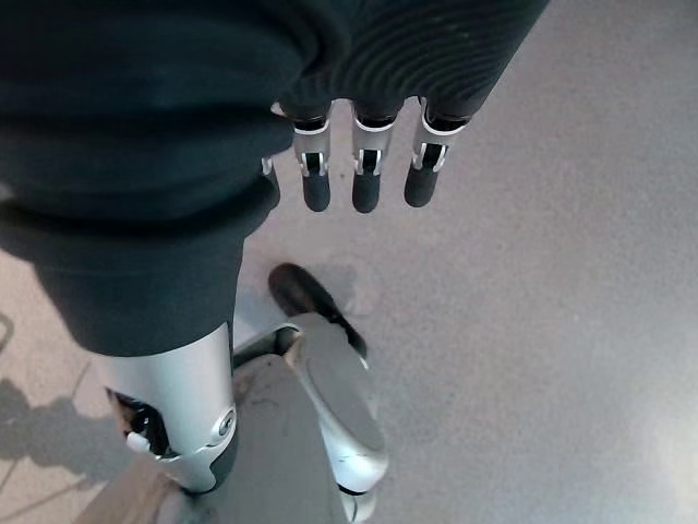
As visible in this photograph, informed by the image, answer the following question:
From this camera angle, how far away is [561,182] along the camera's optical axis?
0.575 meters

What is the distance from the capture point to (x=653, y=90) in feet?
1.937

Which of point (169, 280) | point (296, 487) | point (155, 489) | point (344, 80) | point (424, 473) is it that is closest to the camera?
point (169, 280)

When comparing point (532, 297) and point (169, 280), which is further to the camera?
point (532, 297)

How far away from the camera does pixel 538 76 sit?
589 mm

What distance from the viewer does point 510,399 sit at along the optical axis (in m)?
0.543

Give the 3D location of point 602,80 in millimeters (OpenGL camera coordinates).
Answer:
(465, 339, -589)

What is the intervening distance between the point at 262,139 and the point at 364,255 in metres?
0.505

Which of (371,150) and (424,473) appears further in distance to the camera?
(424,473)

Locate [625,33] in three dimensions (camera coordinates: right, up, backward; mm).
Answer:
(517, 431, -597)

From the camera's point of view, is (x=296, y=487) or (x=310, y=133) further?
(x=296, y=487)

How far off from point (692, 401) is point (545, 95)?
55.4 cm

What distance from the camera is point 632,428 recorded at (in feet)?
1.771

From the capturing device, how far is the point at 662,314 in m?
0.558

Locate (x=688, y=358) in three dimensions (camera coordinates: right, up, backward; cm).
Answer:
(57.9, -13.1, -55.2)

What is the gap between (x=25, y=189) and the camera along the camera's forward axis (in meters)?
0.053

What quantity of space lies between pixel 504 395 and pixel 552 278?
8.01 inches

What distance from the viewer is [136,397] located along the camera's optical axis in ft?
0.283

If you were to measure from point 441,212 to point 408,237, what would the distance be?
0.226 ft

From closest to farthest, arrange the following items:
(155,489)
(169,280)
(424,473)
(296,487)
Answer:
(169,280), (155,489), (296,487), (424,473)

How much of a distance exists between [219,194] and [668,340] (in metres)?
0.757

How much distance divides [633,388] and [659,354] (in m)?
0.071

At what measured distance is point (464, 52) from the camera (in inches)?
3.20
